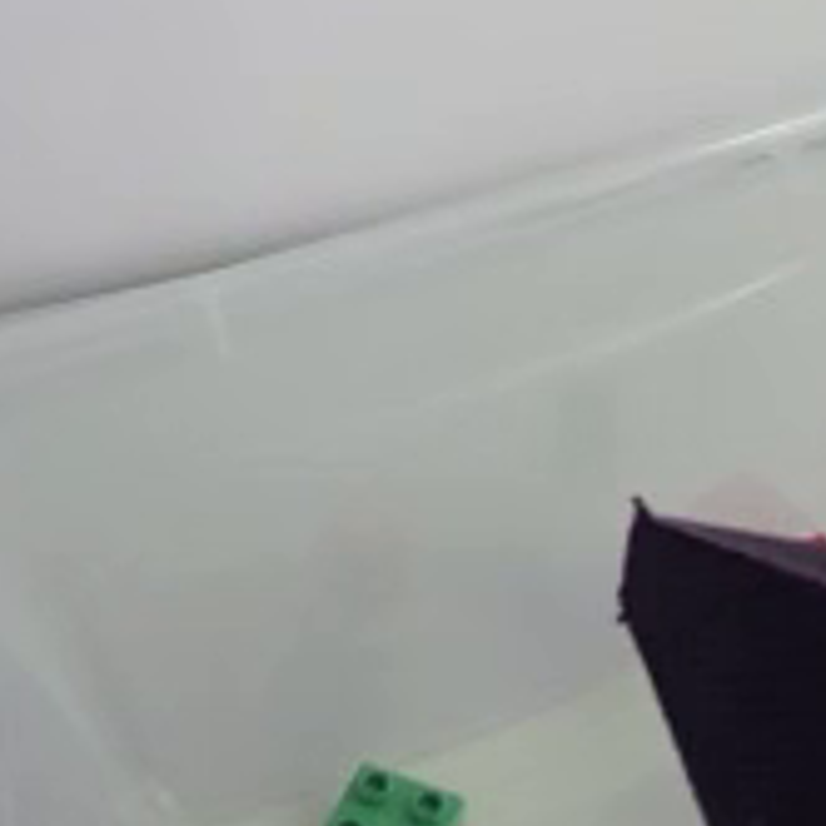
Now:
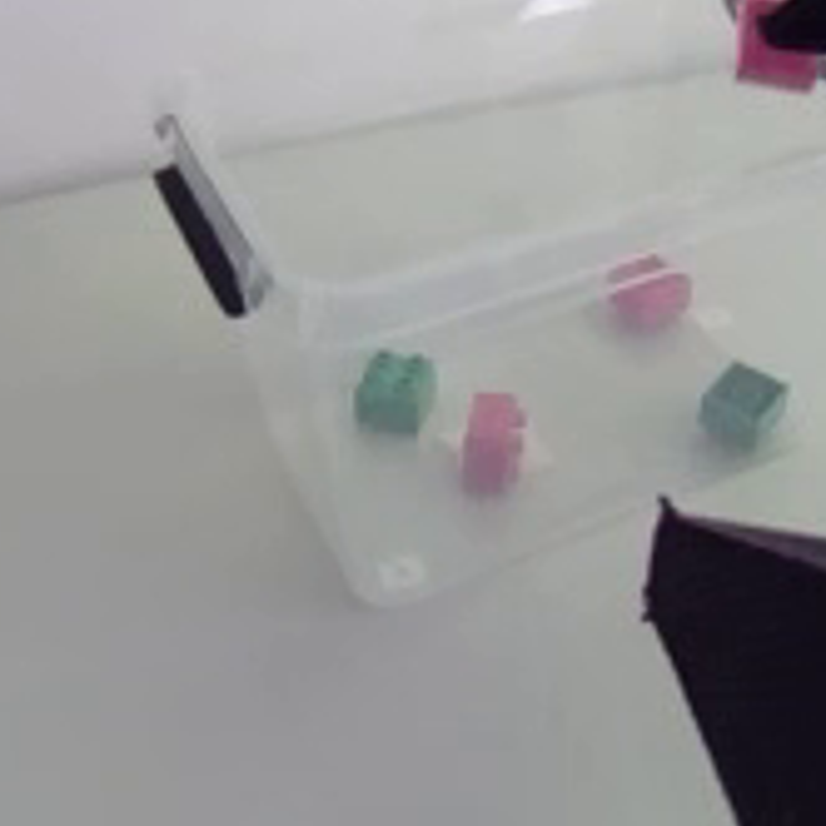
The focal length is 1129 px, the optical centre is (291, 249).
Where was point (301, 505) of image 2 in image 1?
out of view
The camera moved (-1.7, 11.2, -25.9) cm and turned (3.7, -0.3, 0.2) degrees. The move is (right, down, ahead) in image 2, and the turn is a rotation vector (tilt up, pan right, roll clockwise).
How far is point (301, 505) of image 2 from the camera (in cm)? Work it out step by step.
In image 1: out of view, so can't triangulate
Estimated depth: about 49.3 cm
